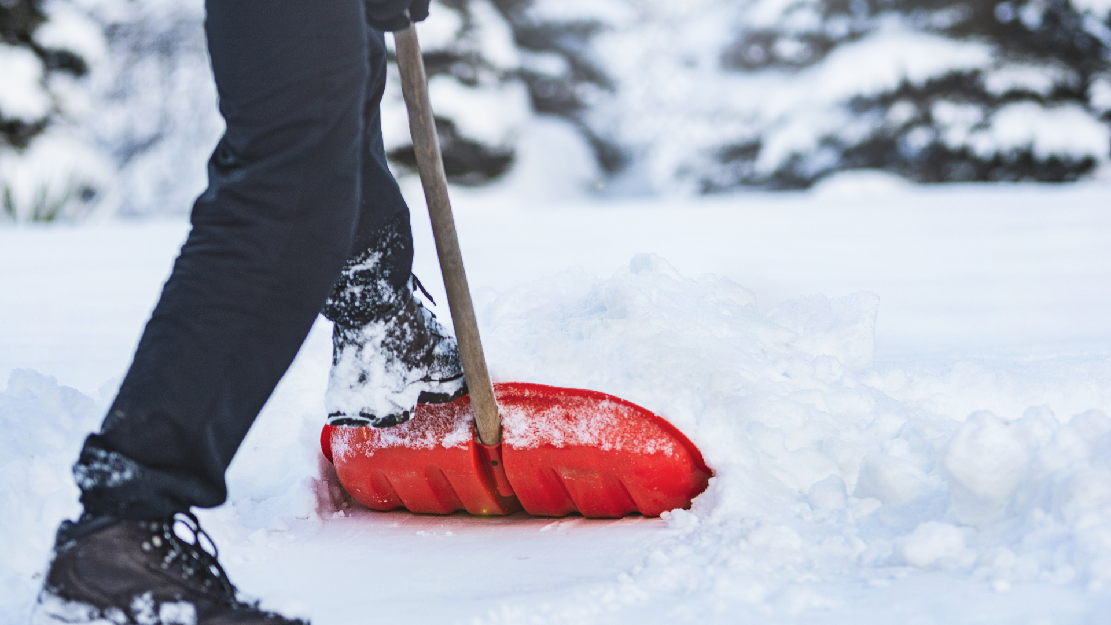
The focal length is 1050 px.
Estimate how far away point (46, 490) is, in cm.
136.2
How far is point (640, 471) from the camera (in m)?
1.391
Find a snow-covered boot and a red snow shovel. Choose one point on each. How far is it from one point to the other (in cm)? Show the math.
Snow-covered boot: at (392, 367), depth ≈ 140.0 cm
Red snow shovel: at (530, 416), depth ≈ 143.5 cm
Difference in the image plane ≈ 19.6 cm
Depth difference = 143.5 - 140.0 = 3.5 cm
Distance = √(difference in the image plane² + depth difference²) = √(19.6² + 3.5²) = 19.9 cm
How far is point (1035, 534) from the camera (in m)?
1.125
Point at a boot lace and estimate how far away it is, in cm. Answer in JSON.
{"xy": [189, 555], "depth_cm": 108.6}
